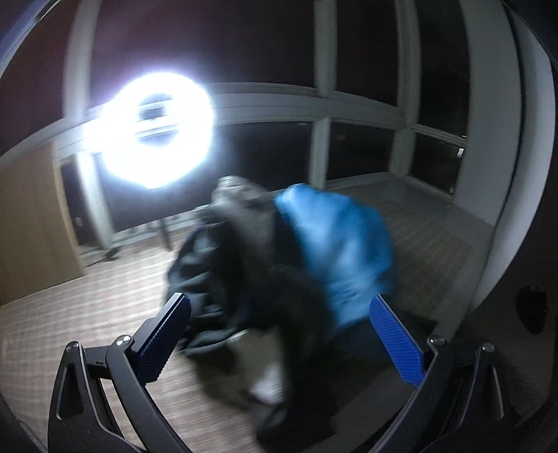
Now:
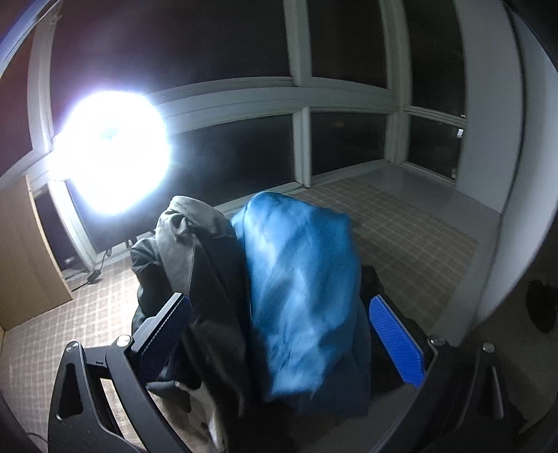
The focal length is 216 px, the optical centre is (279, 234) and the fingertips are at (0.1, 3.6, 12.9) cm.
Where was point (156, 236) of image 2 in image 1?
[218, 203]
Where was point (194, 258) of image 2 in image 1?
[267, 220]
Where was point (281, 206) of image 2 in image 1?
[323, 193]
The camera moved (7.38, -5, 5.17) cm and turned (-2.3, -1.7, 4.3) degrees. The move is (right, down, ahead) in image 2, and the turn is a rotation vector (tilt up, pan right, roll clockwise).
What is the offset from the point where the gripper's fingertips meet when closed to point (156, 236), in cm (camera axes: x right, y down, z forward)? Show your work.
Match in image 1: (218, 203)
Lens distortion: too large to triangulate
Estimated depth ~ 23.4 cm
Right of the camera ~ -15.0 cm
Down from the camera ~ 0.3 cm
From the fingertips = (right, down, depth) - fingertips = (-15.0, 0.3, 23.4) - (0.1, 3.6, 12.9) = (-15.1, -3.3, 10.5) cm
Would the fingertips close on that exact spot? no
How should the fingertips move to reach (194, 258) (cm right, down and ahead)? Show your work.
Match in image 1: (267, 220)
Lens distortion: small
Corrected for the turn = (267, 220) rotated by (2.3, 1.7, -4.3) degrees = (272, 212)
Shift in x = 272 - 194 = 78 px
Pixels from centre = 272 - 279 = -7 px
Depth = (focal length * move right - pixels from centre * move ahead) / shift = (216 * 7.38 - (-7) * 5.17) / 78 = (1594.08 - (-36.19)) / 78 = 1630.27 / 78 = 20.9 cm
Right of the camera ~ -8.7 cm
Down from the camera ~ 2.5 cm
From the fingertips = (right, down, depth) - fingertips = (-8.7, 2.5, 20.9) - (0.1, 3.6, 12.9) = (-8.8, -1.1, 8.0) cm
Would the fingertips close on that exact spot? no
